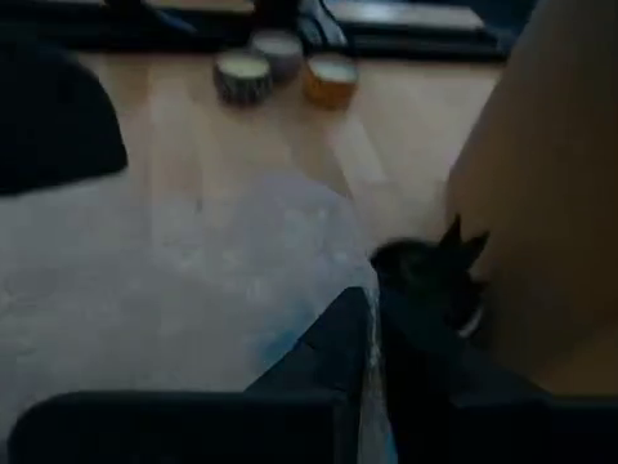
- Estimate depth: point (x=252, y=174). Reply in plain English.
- Roughly 40.3 cm.
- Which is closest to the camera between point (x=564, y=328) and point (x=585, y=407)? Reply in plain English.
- Going with point (x=585, y=407).
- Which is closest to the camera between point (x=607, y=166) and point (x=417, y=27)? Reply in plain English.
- Point (x=607, y=166) is nearer.
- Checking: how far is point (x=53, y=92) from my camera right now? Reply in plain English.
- Roughly 7.2 cm.
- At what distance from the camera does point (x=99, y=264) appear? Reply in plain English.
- That's 31.0 cm.
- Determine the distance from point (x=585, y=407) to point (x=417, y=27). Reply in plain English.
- Best guess: 74.6 cm.
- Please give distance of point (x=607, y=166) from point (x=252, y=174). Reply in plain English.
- They're about 29.4 cm apart.
